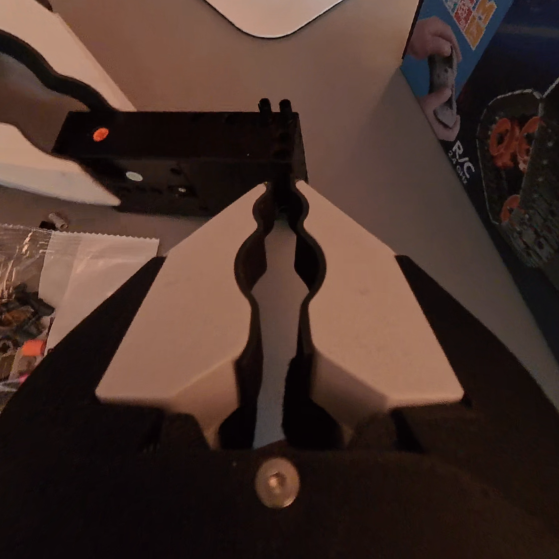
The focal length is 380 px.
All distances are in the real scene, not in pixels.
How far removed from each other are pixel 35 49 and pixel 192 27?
0.144 m

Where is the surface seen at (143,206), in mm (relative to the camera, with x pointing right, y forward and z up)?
(-71, 195, 40)

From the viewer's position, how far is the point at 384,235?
0.213 metres

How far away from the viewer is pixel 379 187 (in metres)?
0.221

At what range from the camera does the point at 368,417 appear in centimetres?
7.1

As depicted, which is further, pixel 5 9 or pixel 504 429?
pixel 5 9

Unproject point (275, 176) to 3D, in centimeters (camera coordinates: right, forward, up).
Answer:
(-0.2, 14.5, 4.2)

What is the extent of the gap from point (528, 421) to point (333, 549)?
0.124 feet

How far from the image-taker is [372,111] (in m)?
0.234

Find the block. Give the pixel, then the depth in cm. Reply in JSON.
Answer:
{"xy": [182, 155], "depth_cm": 14.3}

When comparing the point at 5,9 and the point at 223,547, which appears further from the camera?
the point at 5,9

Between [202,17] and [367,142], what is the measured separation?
0.152m

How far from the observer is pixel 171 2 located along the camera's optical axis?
24.7 centimetres

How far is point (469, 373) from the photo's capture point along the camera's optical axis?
0.233 feet

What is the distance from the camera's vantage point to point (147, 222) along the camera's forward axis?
8.14 inches

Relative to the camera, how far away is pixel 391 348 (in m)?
0.075

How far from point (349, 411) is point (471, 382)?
0.022 metres
